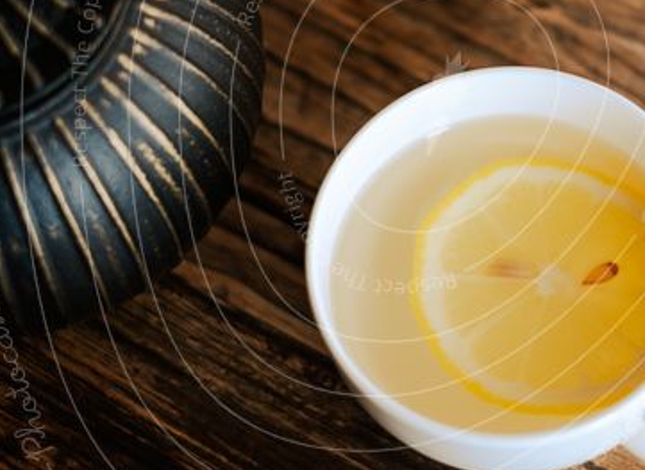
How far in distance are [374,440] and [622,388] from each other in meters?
0.11

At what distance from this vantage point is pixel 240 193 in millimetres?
519

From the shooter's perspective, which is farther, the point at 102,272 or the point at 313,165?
the point at 313,165

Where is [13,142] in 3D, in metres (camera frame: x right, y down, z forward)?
(-0.09, -0.03, 0.40)

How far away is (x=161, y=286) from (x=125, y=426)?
5cm

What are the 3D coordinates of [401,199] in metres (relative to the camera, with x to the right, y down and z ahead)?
(0.03, -0.01, 0.45)

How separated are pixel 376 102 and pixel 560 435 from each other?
0.18m

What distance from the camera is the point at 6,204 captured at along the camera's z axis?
0.41 m

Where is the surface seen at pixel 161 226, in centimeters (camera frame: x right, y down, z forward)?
(-5, 0, 45)

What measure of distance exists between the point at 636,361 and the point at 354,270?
99 mm

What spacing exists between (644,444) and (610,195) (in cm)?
8

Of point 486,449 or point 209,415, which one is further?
point 209,415

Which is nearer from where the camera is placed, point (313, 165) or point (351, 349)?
point (351, 349)

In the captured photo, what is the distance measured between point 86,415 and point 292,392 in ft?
0.24

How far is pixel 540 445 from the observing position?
0.39 meters

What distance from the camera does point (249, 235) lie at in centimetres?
51

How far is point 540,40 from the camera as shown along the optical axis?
528 mm

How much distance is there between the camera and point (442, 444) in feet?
1.33

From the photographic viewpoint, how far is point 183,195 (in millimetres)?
445

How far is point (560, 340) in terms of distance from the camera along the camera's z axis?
1.40ft

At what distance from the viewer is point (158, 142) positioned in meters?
0.43
